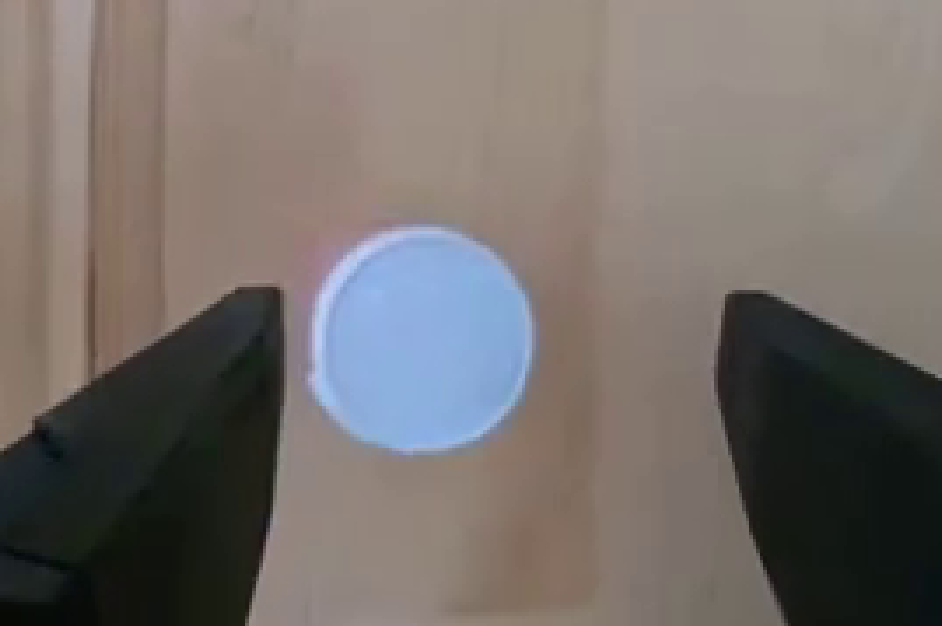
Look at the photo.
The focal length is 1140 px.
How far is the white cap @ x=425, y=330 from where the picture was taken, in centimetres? 13.5
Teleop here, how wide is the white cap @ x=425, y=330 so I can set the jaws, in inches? 1.0
